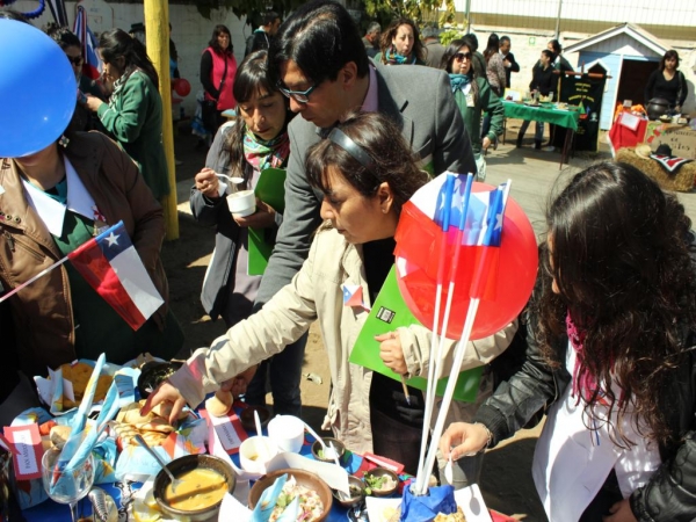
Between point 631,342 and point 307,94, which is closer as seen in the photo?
point 631,342

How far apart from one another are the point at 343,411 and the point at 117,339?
40.7 inches

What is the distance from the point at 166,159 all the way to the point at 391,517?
4.19m

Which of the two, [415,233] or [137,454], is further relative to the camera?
[137,454]

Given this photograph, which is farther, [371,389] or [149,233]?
[149,233]

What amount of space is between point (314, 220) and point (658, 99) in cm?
998

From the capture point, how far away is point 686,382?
4.76 ft

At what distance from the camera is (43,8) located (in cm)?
702

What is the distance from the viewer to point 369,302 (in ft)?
6.16

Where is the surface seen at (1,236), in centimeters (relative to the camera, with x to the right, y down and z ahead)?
(-126, -9, 216)

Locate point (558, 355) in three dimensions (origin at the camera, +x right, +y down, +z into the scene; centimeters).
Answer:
(60, 27, 168)

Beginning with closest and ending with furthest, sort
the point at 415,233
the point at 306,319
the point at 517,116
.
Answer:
the point at 415,233
the point at 306,319
the point at 517,116

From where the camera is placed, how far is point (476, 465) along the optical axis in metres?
2.06

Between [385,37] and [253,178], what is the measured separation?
385 centimetres

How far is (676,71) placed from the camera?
10.5 m

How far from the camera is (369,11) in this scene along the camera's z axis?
13.1 m

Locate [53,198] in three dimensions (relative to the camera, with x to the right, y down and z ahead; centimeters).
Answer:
(-113, -24, 228)

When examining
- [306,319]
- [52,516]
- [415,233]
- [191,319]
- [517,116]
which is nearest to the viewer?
[415,233]

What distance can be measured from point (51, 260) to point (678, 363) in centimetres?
207

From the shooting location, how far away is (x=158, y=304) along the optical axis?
2.19 metres

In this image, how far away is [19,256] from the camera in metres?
2.18

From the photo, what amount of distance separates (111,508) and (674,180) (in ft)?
31.2

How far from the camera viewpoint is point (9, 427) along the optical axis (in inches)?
71.1
